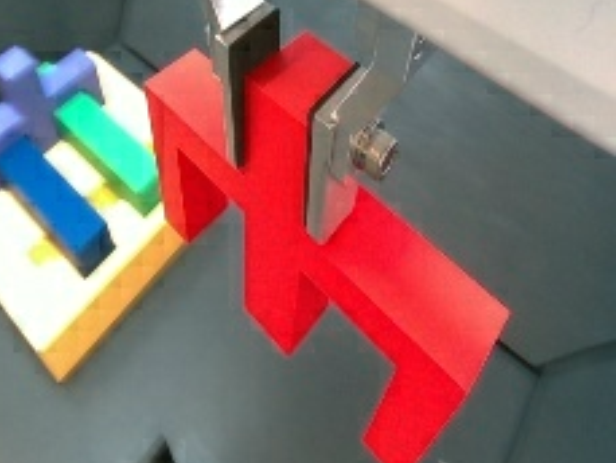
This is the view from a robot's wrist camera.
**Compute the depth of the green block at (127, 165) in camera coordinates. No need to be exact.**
Approximately 16 inches.

